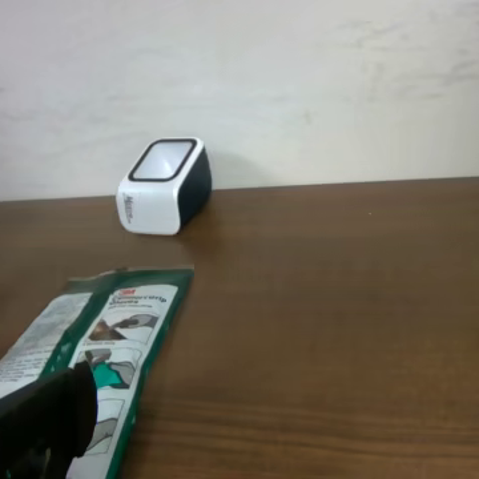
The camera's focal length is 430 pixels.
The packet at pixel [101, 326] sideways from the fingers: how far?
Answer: left: 16.7 cm
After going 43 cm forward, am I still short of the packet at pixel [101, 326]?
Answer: no
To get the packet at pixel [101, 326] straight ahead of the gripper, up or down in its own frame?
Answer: down
